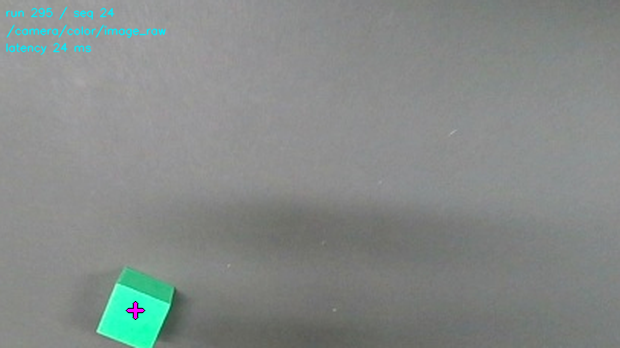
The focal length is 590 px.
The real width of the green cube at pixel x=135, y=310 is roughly 4 centimetres.
